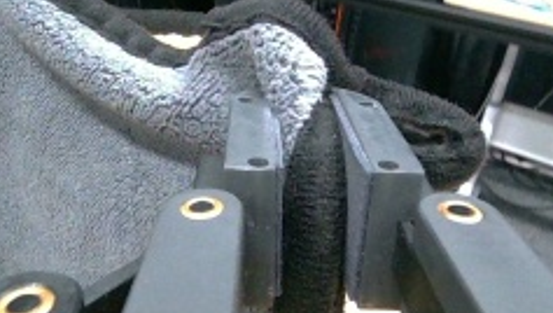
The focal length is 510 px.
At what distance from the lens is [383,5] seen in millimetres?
1033

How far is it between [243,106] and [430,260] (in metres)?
0.046

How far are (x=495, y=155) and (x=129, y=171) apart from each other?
2.069m

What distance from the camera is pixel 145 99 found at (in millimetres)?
124

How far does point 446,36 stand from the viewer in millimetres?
1933

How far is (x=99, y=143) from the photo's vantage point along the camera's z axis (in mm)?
140

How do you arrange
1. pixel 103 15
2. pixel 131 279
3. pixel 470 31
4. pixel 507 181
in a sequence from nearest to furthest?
pixel 131 279
pixel 103 15
pixel 470 31
pixel 507 181

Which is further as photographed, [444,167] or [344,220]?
[444,167]

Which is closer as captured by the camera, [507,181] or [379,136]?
[379,136]

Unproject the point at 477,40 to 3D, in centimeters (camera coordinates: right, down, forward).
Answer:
(74.9, -43.4, 188.6)

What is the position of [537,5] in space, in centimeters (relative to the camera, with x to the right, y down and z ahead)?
(56.8, -32.8, 109.2)

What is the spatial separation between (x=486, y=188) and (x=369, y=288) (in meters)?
1.938

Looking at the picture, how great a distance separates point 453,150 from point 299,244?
0.048 m

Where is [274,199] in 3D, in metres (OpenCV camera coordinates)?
(0.000, 0.006, 0.078)

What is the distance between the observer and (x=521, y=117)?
155.7cm

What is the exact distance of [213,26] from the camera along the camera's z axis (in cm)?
12.1

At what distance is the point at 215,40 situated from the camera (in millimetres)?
118

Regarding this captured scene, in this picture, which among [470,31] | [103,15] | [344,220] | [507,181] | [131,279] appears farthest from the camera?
[507,181]

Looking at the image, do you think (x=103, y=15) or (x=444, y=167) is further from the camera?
(x=103, y=15)

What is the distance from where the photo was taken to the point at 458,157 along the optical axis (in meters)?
0.118

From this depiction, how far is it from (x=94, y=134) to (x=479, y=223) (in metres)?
0.107

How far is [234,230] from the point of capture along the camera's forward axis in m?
0.065
